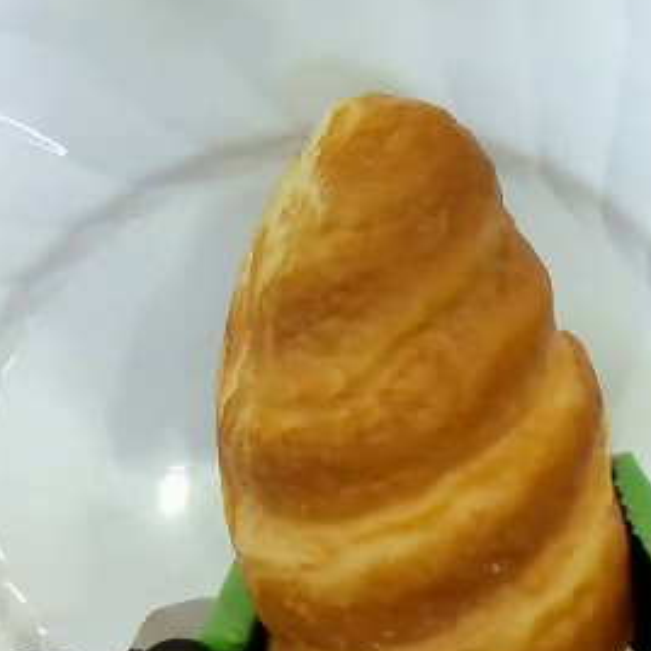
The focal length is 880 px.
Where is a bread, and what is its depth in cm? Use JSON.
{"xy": [431, 542], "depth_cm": 9.7}
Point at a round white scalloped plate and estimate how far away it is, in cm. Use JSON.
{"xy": [8, 241], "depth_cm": 13.0}
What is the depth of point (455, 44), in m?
0.129
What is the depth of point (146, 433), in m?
0.149
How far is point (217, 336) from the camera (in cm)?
14.3
